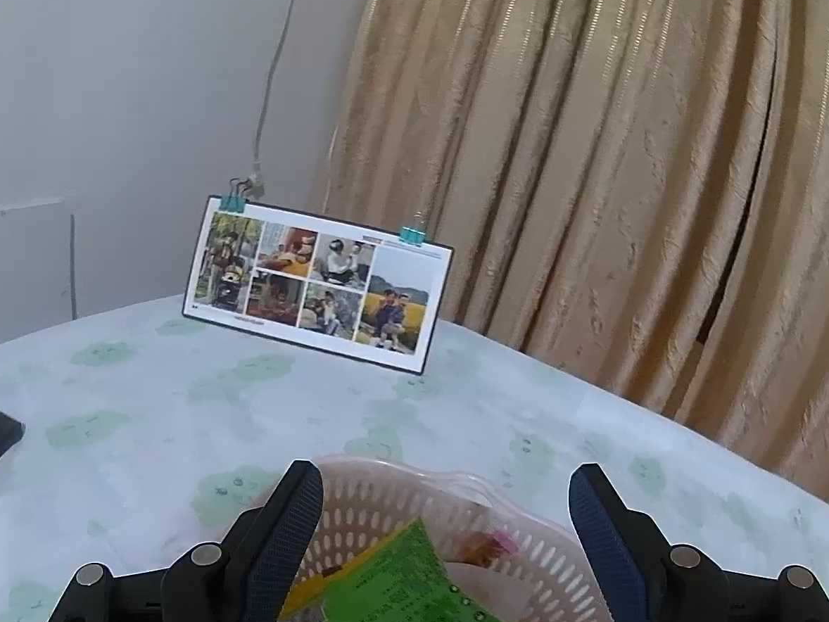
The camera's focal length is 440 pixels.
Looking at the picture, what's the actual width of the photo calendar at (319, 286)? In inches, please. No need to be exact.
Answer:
About 6 inches.
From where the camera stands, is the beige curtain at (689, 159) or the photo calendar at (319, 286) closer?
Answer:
The photo calendar.
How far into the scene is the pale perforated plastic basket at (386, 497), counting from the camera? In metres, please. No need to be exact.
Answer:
About 0.22 metres.
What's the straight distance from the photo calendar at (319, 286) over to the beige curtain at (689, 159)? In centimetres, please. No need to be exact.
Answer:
About 74 centimetres.
